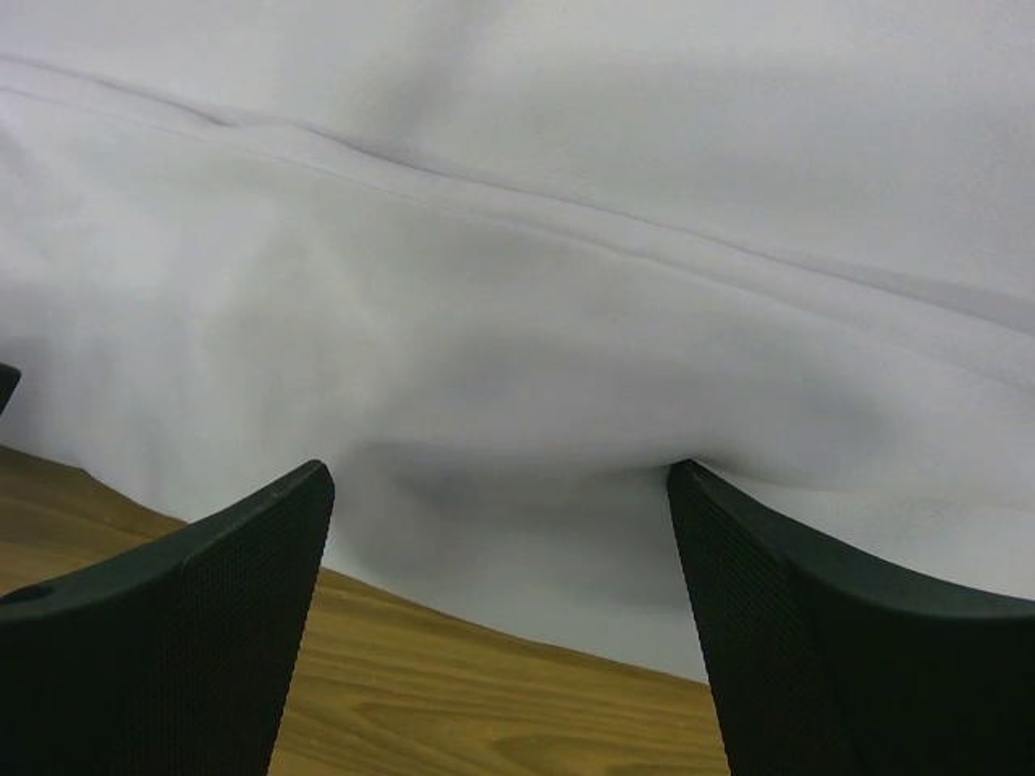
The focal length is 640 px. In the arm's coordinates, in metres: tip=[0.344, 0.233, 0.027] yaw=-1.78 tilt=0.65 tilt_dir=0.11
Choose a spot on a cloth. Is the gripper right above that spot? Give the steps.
Cloth: at (502, 259)
Where the gripper would land: (509, 457)
Gap right in the picture ≈ -0.001 m
Gap up in the picture ≈ 0.049 m
Picture right, in the arm's axes = (cos(yaw), sin(yaw)) = (cos(-1.78), sin(-1.78)) = (-0.208, -0.978)
Picture up, in the arm's axes = (-sin(yaw), cos(yaw)) = (0.978, -0.208)
Move = gap right × picture right + gap up × picture up = -0.001 × (-0.208, -0.978) + 0.049 × (0.978, -0.208) = (0.048, -0.009) m
Goal = tip + move = (0.344, 0.233) + (0.048, -0.009) = (0.392, 0.224) m
Distance to move = √(0.048² + (-0.009)²) = 0.049 m
Lined up (within 0.02 m)? 0.049 ≥ 0.02, so no
